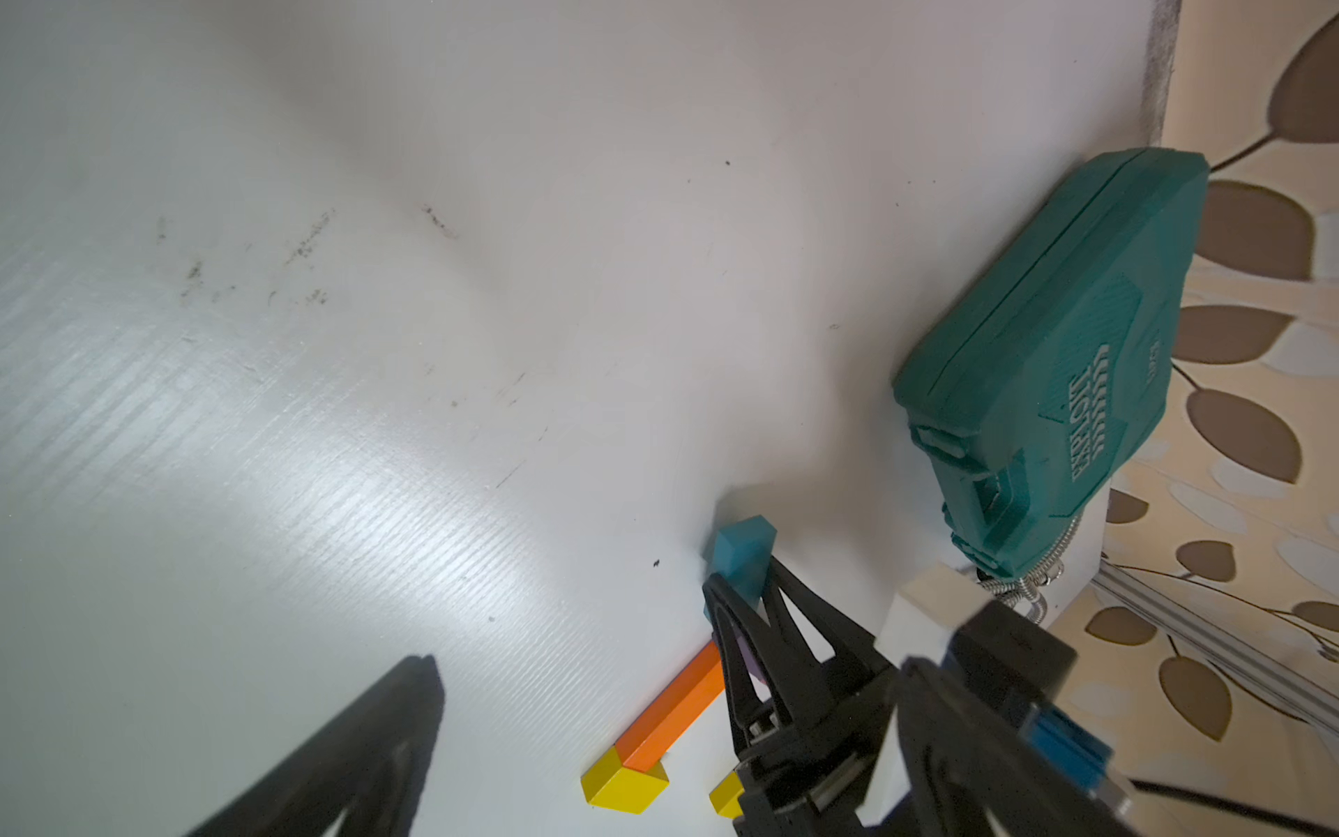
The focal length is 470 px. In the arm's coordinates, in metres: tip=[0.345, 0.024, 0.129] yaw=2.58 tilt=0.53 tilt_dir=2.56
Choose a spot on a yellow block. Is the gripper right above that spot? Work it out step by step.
Yellow block: at (621, 789)
Spot straight below the gripper: (519, 432)
Offset right in the image ~ 0.024 m
Offset up in the image ~ -0.246 m
Image right, in the arm's axes = (cos(yaw), sin(yaw)) = (cos(2.58), sin(2.58)) = (-0.846, 0.533)
Image up, in the arm's axes = (-sin(yaw), cos(yaw)) = (-0.533, -0.846)
Move = offset right * image right + offset up * image up = 0.024 * (-0.846, 0.533) + (-0.246) * (-0.533, -0.846) = (0.111, 0.221) m
Goal = tip + move = (0.345, 0.024) + (0.111, 0.221) = (0.456, 0.245) m
Length of the move = sqrt(0.111**2 + 0.221**2) = 0.247 m
Lined up (within 0.02 m)? 0.247 >= 0.02, so no
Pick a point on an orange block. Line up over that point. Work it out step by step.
Orange block: at (690, 692)
Spot straight below the gripper: (519, 432)
Offset right in the image ~ 0.074 m
Offset up in the image ~ -0.191 m
Image right, in the arm's axes = (cos(yaw), sin(yaw)) = (cos(2.58), sin(2.58)) = (-0.846, 0.533)
Image up, in the arm's axes = (-sin(yaw), cos(yaw)) = (-0.533, -0.846)
Move = offset right * image right + offset up * image up = 0.074 * (-0.846, 0.533) + (-0.191) * (-0.533, -0.846) = (0.039, 0.201) m
Goal = tip + move = (0.345, 0.024) + (0.039, 0.201) = (0.384, 0.225) m
Length of the move = sqrt(0.039**2 + 0.201**2) = 0.205 m
Lined up before moving (within 0.02 m)? 0.205 >= 0.02, so no
